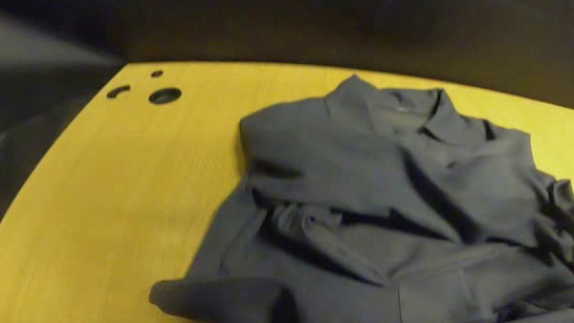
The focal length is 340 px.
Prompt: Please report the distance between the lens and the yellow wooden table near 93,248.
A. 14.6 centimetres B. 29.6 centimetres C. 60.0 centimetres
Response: B.

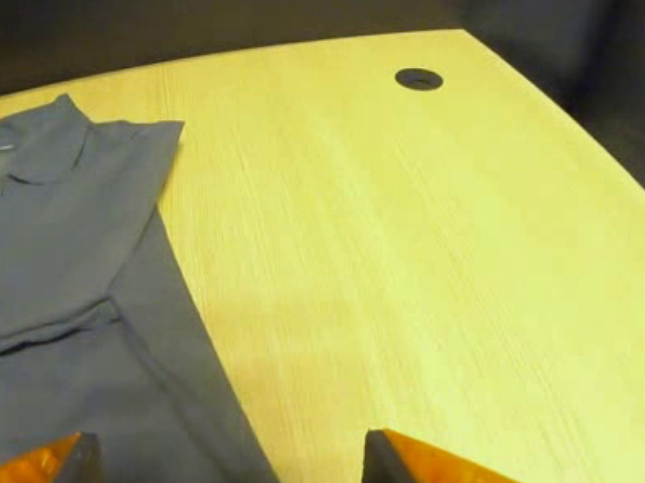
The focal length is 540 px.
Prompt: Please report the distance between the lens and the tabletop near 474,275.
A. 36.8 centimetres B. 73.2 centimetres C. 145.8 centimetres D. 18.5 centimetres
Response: A.

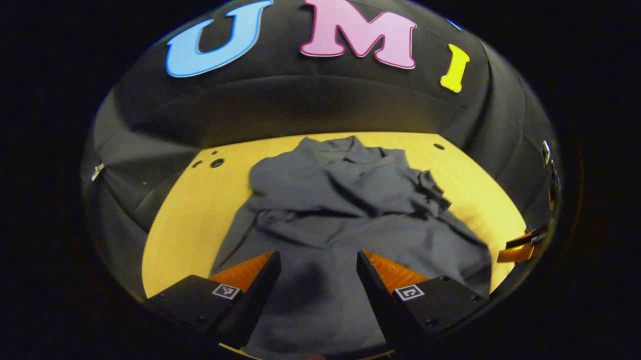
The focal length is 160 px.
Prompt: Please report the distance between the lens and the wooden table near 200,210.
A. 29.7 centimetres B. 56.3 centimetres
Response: A.

